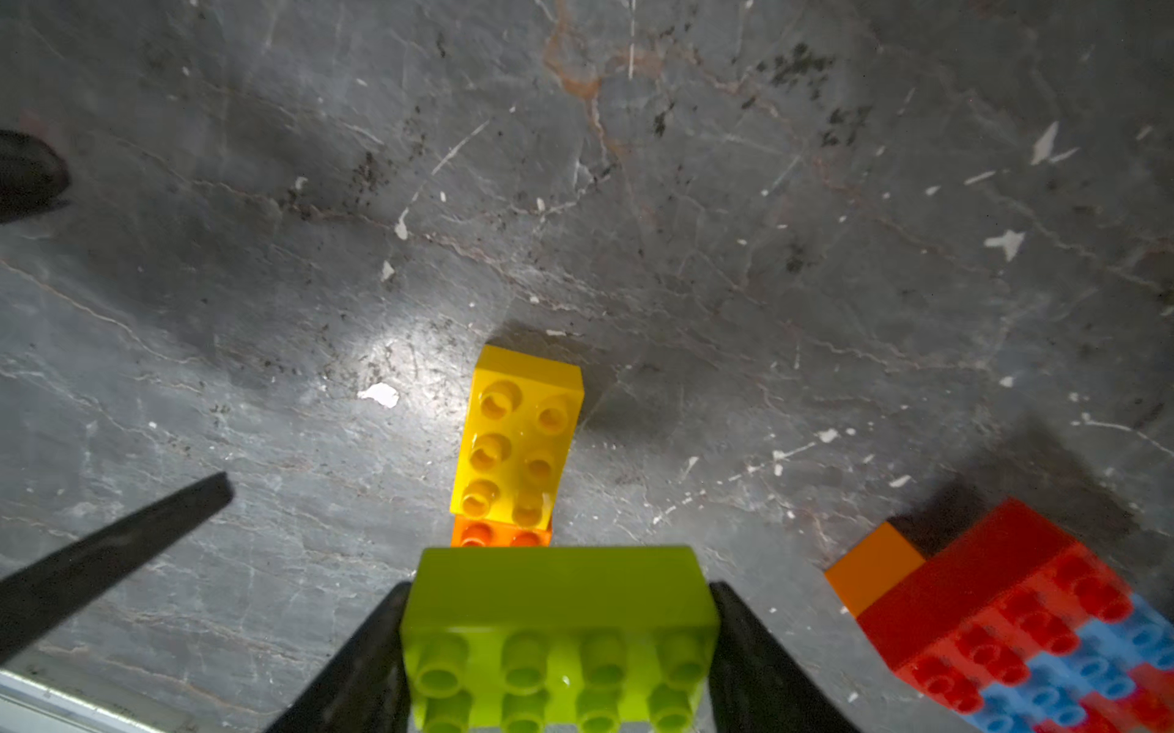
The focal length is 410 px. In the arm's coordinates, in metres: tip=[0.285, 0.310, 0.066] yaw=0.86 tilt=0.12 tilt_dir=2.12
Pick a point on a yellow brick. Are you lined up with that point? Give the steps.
Yellow brick: pixel (518, 438)
Where the gripper would land: (570, 602)
Gap right in the image ≈ -0.013 m
Gap up in the image ≈ 0.020 m
Image right, in the arm's axes = (cos(yaw), sin(yaw)) = (cos(0.86), sin(0.86)) = (0.652, 0.758)
Image up, in the arm's axes = (-sin(yaw), cos(yaw)) = (-0.758, 0.652)
Move = gap right × image right + gap up × image up = -0.013 × (0.652, 0.758) + 0.020 × (-0.758, 0.652) = (-0.024, 0.003) m
Goal = tip + move = (0.285, 0.310) + (-0.024, 0.003) = (0.261, 0.313) m
Length of the move = √((-0.024)² + 0.003²) = 0.024 m
Lined up (within 0.02 m)? 0.024 ≥ 0.02, so no
